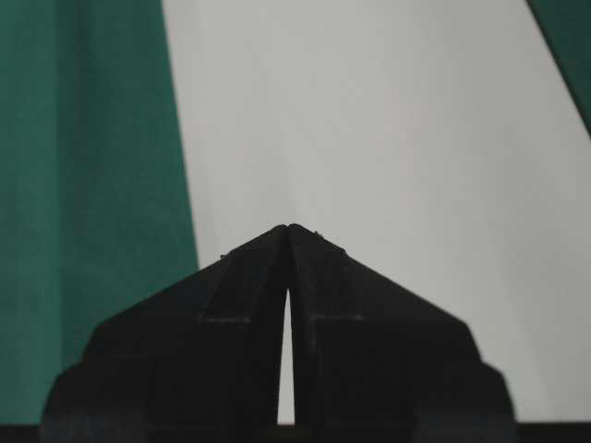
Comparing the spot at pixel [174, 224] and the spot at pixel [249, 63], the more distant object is the spot at pixel [249, 63].
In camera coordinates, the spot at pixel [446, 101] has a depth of 33.8cm.
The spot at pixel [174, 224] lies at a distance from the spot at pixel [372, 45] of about 16.3cm.
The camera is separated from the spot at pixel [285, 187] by 33.8cm.
